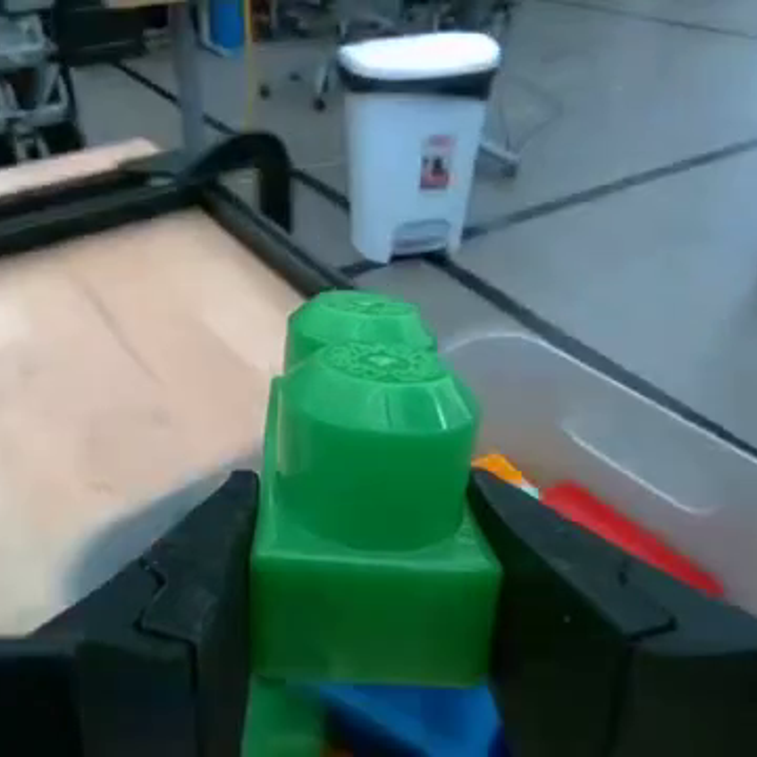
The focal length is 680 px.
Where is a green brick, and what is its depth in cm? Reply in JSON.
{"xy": [373, 474], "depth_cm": 8.2}
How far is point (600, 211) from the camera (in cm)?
236.0
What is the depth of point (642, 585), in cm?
6.6
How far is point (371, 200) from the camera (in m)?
1.992
